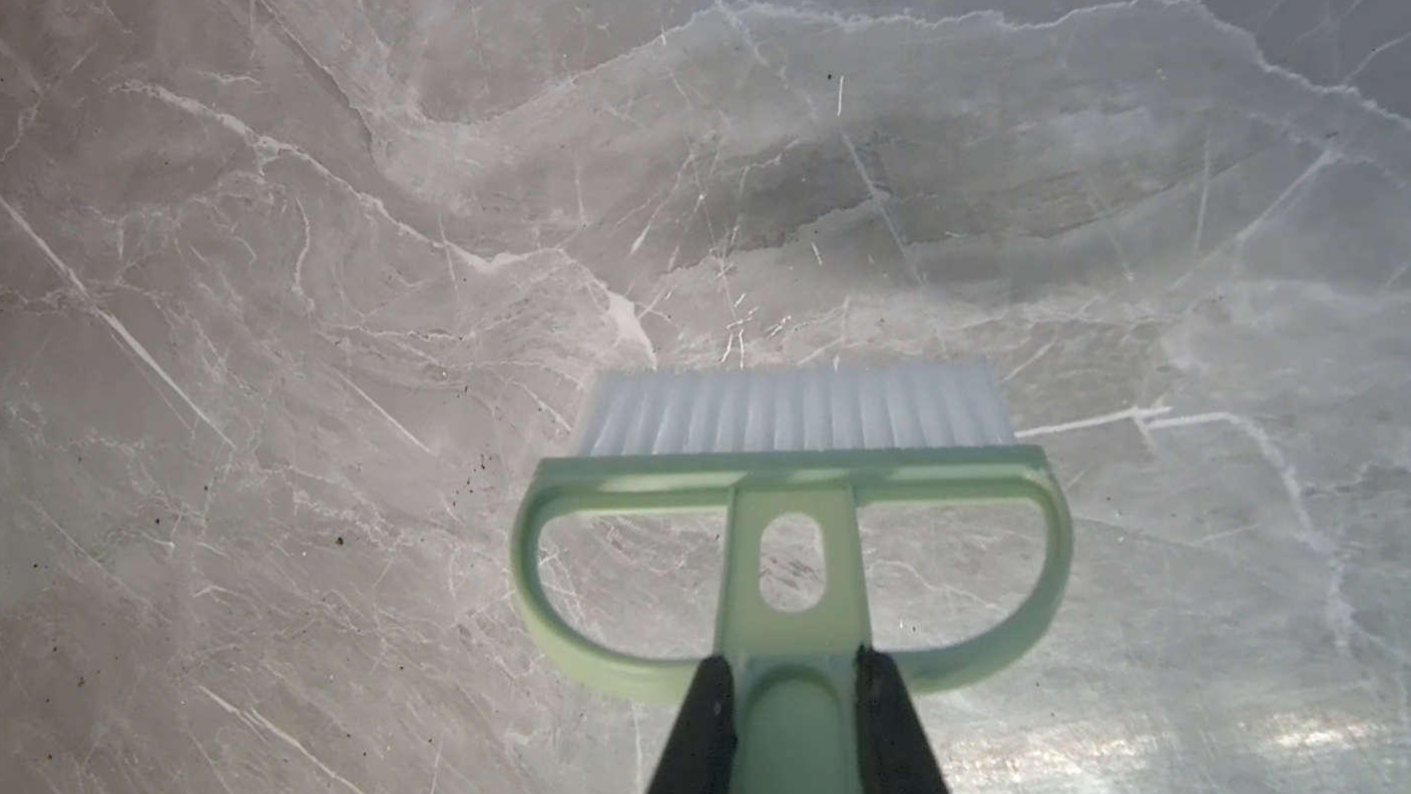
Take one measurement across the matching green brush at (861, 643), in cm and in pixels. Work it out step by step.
Real span: about 7.6 cm
Opposite edges: (544, 649), (1035, 641)
Span in pixels = sqrt((1035 - 544)^2 + (649 - 641)^2) = 491 px
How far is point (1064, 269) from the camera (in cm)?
19.2
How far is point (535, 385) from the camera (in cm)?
25.9
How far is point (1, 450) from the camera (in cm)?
40.3
